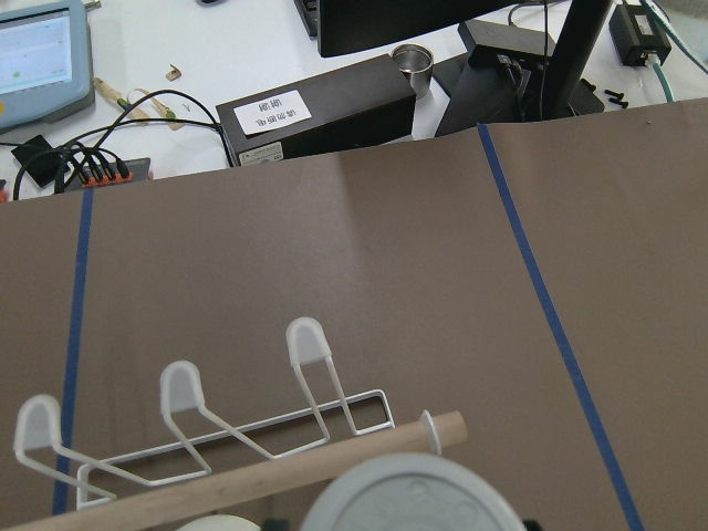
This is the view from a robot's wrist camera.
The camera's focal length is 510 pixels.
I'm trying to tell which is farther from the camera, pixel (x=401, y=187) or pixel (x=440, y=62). Pixel (x=440, y=62)
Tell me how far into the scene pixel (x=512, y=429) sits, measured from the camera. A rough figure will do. 0.39m
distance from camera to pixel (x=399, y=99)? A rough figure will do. 0.61m
